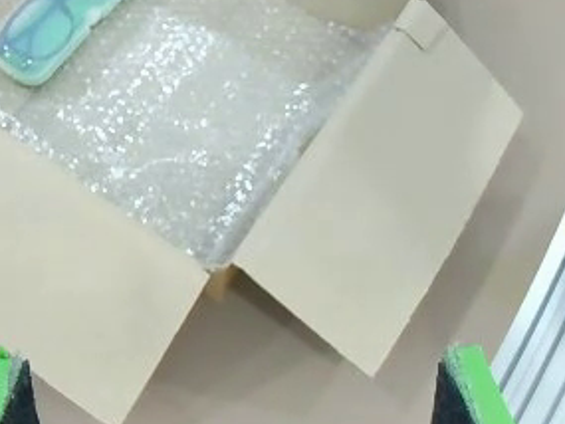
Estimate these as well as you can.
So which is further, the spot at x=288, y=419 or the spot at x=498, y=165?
Probably the spot at x=498, y=165.
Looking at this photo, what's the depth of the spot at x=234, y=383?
The camera is 19.6 inches from the spot at x=234, y=383.
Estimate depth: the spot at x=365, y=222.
The camera is 18.2 inches from the spot at x=365, y=222.
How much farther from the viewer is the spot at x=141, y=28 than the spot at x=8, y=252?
Approximately 5.1 inches.
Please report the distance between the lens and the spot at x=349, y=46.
Roughly 22.9 inches.
